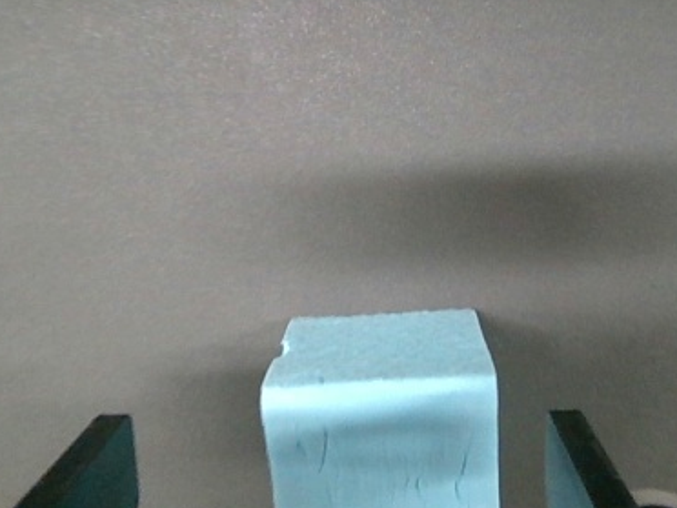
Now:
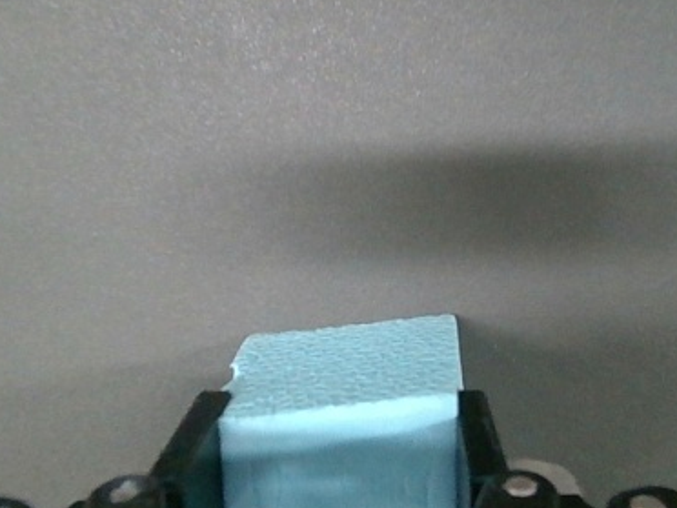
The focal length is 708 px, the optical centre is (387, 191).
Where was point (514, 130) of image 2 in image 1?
[498, 142]
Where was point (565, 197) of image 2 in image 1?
[543, 201]
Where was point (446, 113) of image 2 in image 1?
[439, 128]
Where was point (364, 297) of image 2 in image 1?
[368, 290]
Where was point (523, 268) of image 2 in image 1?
[507, 264]
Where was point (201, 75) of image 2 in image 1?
[224, 95]
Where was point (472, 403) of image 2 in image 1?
on the gripper
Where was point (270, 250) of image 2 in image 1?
[284, 248]
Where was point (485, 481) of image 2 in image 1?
on the gripper
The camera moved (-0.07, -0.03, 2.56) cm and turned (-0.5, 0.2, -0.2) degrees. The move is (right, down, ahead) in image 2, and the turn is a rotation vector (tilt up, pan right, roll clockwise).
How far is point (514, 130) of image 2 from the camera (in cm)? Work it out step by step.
Match in image 1: (498, 142)
Lens distortion: small
With the camera's turn undone = (498, 142) rotated by (0.5, -0.2, 0.2) degrees = (496, 136)
Shift in x = 496 − 514 = -18 px
Pixels from centre = 496 − 387 = 109 px
Depth = (focal length × move right − pixels from centre × move ahead) ÷ shift = (708 × (-0.07) − 109 × 2.56) ÷ (-18) = (-49.56 − 279.04) ÷ (-18) = -328.6 ÷ (-18) = 18.3 cm
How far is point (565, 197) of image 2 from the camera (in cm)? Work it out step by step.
Match in image 1: (543, 201)
Lens distortion: small
With the camera's turn undone = (543, 201) rotated by (0.5, -0.2, 0.2) degrees = (540, 195)
Shift in x = 540 − 565 = -25 px
Pixels from centre = 540 − 387 = 153 px
Depth = (focal length × move right − pixels from centre × move ahead) ÷ shift = (708 × (-0.07) − 153 × 2.56) ÷ (-25) = (-49.56 − 391.68) ÷ (-25) = -441.24 ÷ (-25) = 17.6 cm
